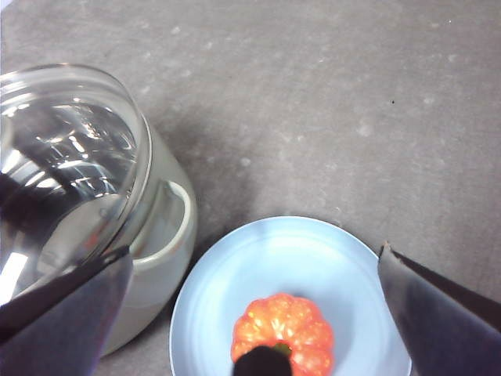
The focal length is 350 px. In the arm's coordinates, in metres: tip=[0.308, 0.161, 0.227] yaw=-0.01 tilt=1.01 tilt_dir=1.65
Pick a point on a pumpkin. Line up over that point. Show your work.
Pumpkin: pixel (283, 325)
Spot straight below the gripper: (281, 346)
Offset right in the image: about 0.002 m
Offset up in the image: about 0.015 m
Image right, in the arm's axes = (cos(yaw), sin(yaw)) = (cos(-0.01), sin(-0.01)) = (1.000, -0.010)
Image up, in the arm's axes = (-sin(yaw), cos(yaw)) = (0.010, 1.000)
Move = offset right * image right + offset up * image up = 0.002 * (1.000, -0.010) + 0.015 * (0.010, 1.000) = (0.002, 0.015) m
Goal = tip + move = (0.308, 0.161) + (0.002, 0.015) = (0.310, 0.176) m
Distance to move = sqrt(0.002^2 + 0.015^2) = 0.015 m
Lined up before the move (within 0.02 m)? 0.015 < 0.02, so yes
